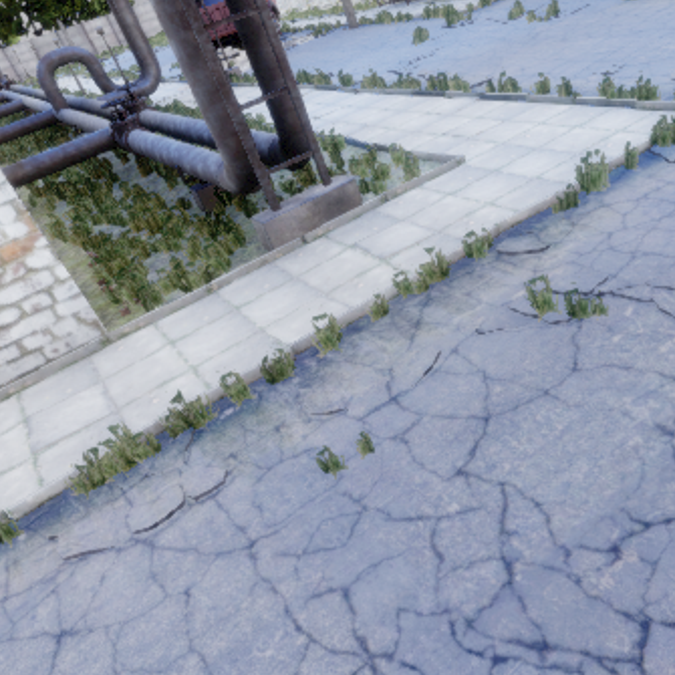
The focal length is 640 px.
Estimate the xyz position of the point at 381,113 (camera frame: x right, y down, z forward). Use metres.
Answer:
(1.27, -5.71, 17.08)

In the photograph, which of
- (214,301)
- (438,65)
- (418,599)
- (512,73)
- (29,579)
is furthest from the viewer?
(438,65)

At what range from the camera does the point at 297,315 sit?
347 inches

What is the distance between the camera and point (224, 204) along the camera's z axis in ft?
47.1

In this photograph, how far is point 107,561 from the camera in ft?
19.7

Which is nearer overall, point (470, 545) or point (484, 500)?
point (470, 545)

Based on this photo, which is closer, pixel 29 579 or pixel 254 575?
pixel 254 575

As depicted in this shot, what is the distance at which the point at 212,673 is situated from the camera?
4.57 m

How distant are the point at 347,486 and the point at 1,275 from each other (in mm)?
6465

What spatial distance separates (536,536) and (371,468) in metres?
1.74

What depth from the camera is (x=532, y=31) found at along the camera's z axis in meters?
20.2

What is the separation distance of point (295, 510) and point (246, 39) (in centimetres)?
772

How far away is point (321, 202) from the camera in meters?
11.0

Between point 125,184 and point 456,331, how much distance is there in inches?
521

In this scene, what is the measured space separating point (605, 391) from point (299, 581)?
10.1ft

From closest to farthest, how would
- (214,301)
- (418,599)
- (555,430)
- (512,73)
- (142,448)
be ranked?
(418,599) < (555,430) < (142,448) < (214,301) < (512,73)

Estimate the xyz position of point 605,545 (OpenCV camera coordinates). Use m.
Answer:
(1.87, 1.45, 4.17)

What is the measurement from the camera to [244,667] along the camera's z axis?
4501 mm

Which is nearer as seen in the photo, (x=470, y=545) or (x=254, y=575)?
(x=470, y=545)

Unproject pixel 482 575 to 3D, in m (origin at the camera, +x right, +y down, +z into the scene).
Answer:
(1.04, 1.69, 4.36)

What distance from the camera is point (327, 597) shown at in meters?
4.73

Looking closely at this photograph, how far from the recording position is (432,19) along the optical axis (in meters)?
29.2

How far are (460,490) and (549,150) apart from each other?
7.89 meters
